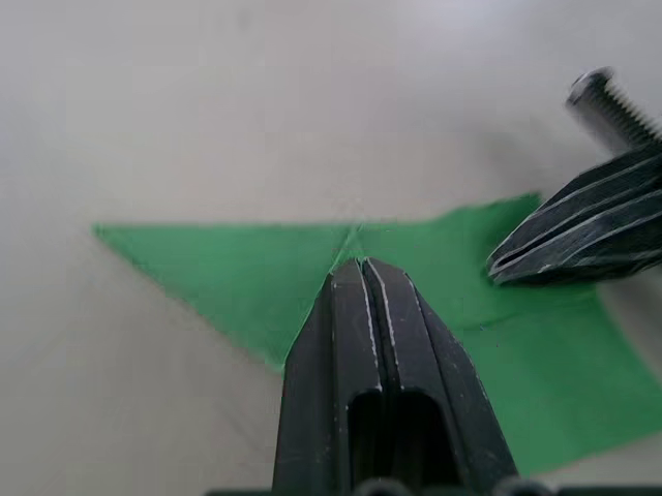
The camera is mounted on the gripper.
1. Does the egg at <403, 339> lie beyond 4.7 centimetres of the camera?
I can't see the egg here.
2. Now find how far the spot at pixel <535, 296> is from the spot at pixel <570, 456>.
Looks like 4.5 centimetres.
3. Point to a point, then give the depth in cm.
<115, 235>, 10.4 centimetres
